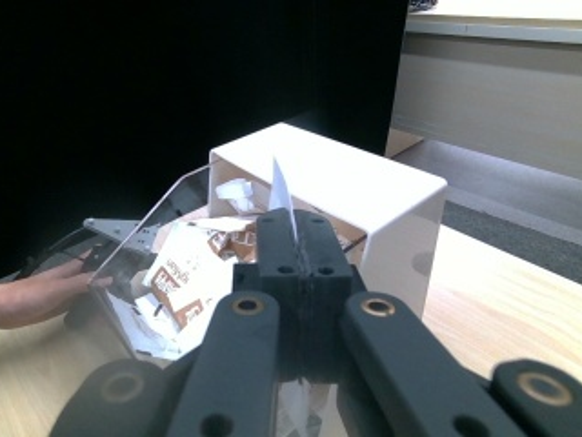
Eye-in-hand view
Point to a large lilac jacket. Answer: I don't see any large lilac jacket in this image.
